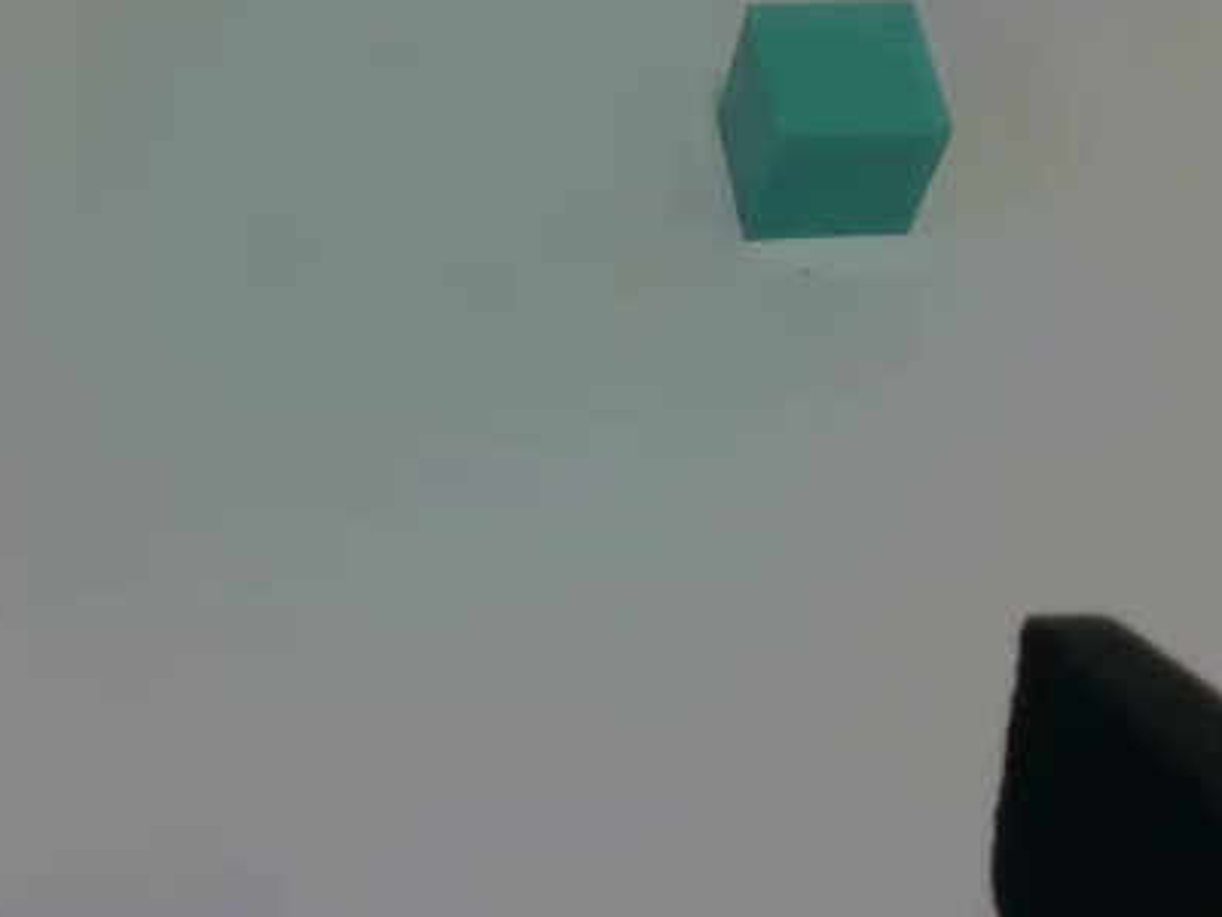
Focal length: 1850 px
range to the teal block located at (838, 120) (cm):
40.9
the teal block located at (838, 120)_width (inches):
2.2
